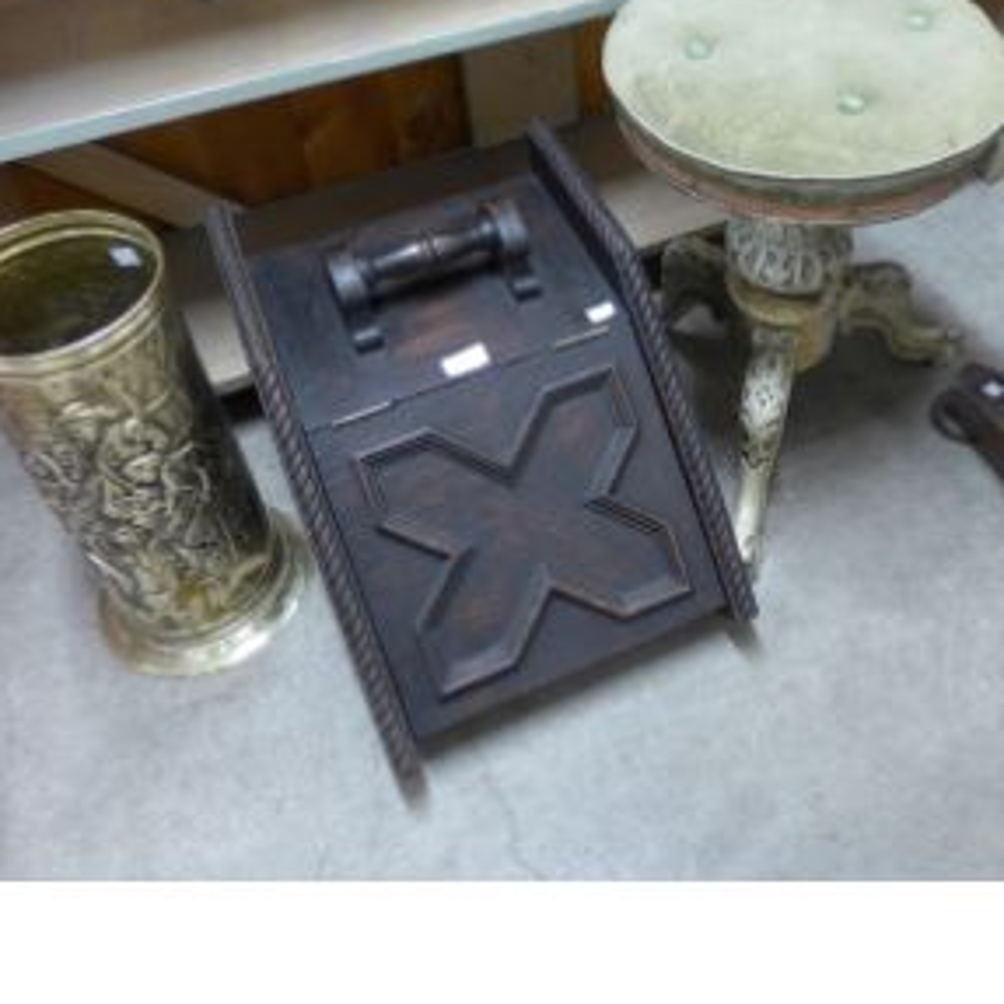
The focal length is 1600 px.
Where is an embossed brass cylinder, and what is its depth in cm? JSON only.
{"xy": [124, 435], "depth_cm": 122.7}
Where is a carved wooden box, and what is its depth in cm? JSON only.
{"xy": [484, 449], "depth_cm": 132.7}
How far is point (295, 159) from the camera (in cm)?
169.3
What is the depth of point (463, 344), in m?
1.331
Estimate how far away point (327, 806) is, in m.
1.327
